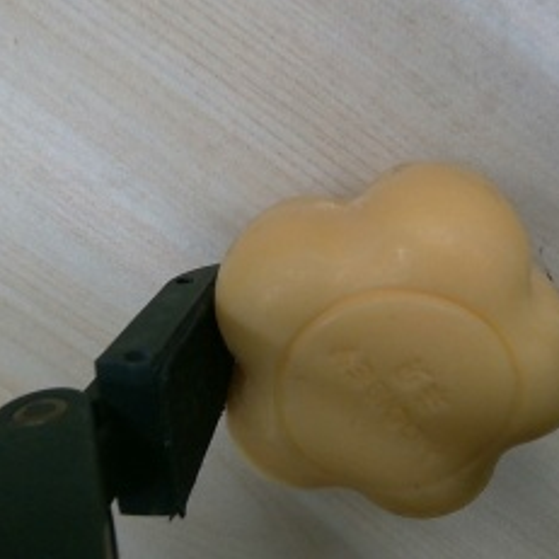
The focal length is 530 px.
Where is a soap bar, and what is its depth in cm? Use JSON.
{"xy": [405, 335], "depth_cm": 7.3}
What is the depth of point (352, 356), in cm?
7.4
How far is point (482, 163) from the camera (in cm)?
12.0
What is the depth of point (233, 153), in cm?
11.9
